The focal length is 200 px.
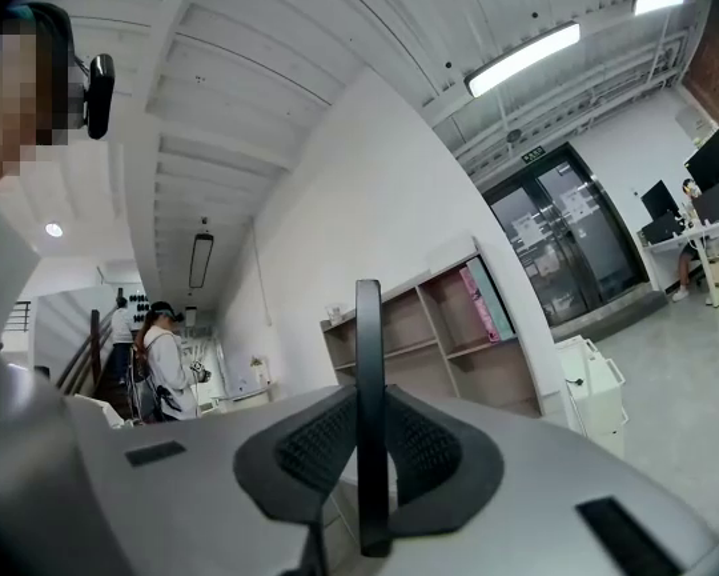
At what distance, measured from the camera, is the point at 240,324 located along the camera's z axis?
8.635 feet

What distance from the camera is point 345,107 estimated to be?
3.887 ft

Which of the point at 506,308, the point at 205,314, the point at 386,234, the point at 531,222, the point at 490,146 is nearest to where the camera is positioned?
the point at 506,308

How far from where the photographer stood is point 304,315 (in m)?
1.449

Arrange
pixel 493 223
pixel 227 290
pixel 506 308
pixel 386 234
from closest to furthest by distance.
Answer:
pixel 506 308 → pixel 493 223 → pixel 386 234 → pixel 227 290

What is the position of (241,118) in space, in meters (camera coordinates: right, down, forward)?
(-0.921, -1.305, 1.163)

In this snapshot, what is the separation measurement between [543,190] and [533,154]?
0.805 m

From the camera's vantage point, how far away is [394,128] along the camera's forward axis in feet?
2.996

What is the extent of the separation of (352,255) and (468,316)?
67.9 cm

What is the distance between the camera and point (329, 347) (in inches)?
42.16

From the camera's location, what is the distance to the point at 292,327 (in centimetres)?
157.8

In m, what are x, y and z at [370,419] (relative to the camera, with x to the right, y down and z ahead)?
(0.006, 0.073, 0.100)

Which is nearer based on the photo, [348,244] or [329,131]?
[348,244]

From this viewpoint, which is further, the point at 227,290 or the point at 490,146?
the point at 227,290

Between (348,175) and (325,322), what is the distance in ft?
2.924

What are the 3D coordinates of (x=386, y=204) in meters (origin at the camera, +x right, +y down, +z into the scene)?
(0.134, -0.416, 0.955)

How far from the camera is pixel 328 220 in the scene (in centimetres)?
126.0

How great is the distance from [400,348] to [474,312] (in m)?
0.377

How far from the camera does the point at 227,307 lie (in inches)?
126.96

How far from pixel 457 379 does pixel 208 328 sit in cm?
565.2

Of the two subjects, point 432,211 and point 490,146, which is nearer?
point 432,211

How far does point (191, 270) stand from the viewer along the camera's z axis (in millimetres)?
2084

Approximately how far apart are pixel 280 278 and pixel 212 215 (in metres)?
1.265
